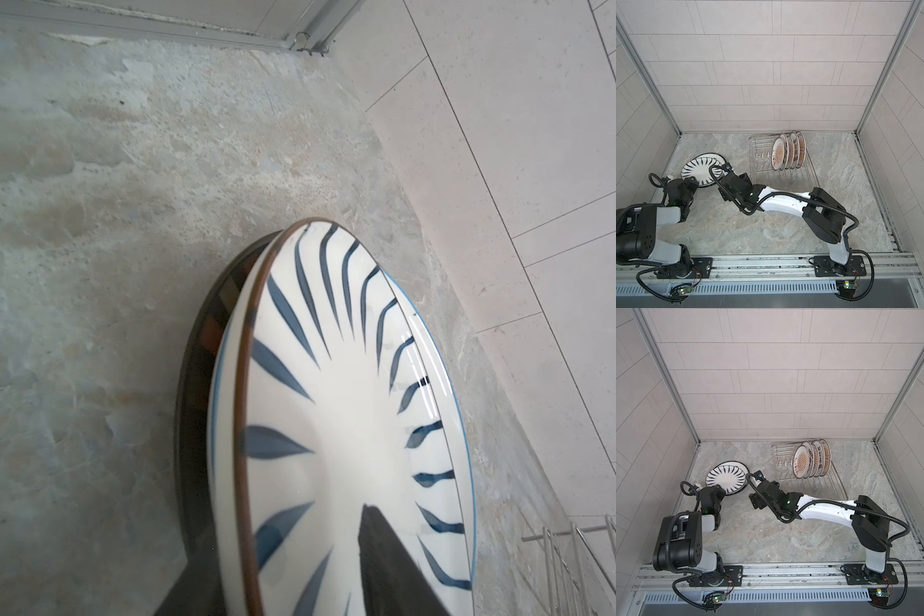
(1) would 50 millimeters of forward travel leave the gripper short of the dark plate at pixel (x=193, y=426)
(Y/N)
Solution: N
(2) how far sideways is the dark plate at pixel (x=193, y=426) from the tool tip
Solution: 34 millimeters to the left
